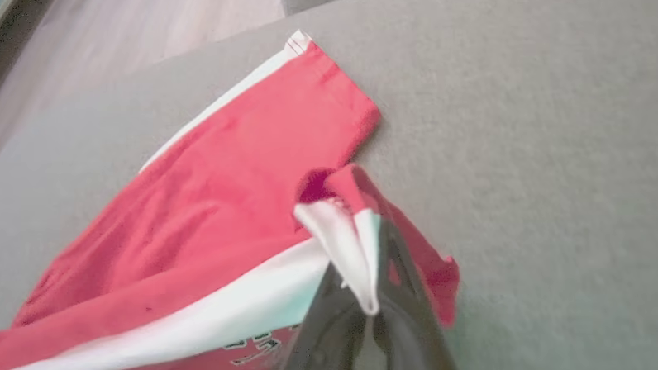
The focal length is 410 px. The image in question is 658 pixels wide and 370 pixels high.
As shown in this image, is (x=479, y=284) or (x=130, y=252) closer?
(x=479, y=284)

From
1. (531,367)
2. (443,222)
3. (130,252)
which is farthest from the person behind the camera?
(130,252)

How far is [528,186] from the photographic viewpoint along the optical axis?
0.684 feet

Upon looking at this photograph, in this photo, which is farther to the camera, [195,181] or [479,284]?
[195,181]

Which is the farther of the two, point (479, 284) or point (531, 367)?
point (479, 284)

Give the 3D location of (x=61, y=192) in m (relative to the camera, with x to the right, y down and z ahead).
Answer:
(-0.273, 0.009, 0.439)

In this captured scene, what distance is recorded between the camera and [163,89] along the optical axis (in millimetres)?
452

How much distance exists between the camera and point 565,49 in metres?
0.238

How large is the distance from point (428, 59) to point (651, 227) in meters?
0.173

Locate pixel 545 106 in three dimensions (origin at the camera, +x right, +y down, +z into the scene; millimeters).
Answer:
(125, -45, 225)

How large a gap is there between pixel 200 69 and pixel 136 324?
12.40 inches

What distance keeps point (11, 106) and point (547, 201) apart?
208.4 centimetres

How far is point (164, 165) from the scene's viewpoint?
0.340 metres

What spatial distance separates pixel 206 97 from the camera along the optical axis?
396mm

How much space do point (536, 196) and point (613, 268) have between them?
4.9 centimetres

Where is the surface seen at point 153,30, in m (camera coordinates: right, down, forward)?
(-0.586, -0.519, 1.438)

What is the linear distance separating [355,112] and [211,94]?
0.176m

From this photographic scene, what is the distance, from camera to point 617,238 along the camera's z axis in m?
0.179

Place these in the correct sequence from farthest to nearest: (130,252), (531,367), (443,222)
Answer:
(130,252)
(443,222)
(531,367)

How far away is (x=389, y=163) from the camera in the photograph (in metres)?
0.255

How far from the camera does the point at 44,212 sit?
437mm

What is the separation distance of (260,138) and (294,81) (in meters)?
0.056

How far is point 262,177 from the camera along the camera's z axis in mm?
293
